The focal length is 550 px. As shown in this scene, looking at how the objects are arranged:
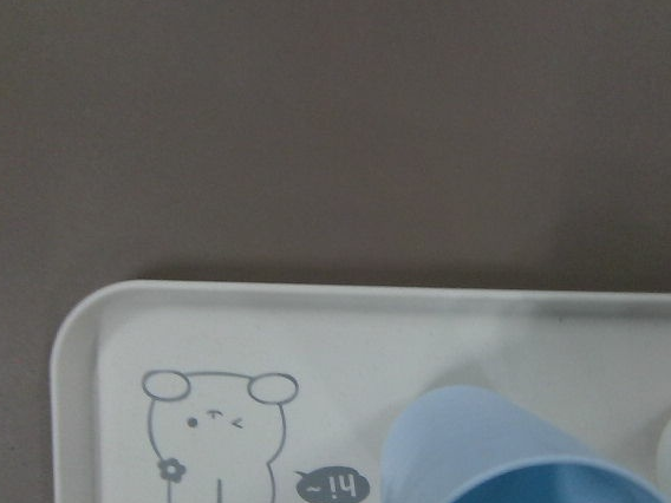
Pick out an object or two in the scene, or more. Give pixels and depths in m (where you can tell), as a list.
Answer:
- cup (527, 475)
- tray (125, 333): 0.233 m

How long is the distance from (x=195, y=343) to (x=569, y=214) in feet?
0.554

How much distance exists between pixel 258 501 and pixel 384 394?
0.071 metres

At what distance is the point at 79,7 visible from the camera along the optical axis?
0.233m

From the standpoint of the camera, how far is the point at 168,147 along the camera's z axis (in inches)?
9.23

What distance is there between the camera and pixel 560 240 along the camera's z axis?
0.234m

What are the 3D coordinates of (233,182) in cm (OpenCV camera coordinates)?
(-4.3, -2.9, 23.4)

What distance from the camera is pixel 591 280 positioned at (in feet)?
0.767

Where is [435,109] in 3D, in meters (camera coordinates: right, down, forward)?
(0.043, -0.061, 0.233)

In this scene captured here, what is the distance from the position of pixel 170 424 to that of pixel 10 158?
13.1 centimetres

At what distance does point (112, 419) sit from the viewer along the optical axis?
233 mm

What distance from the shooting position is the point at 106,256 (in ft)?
0.772

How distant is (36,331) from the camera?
0.772 ft

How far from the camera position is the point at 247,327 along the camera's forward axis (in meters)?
0.233
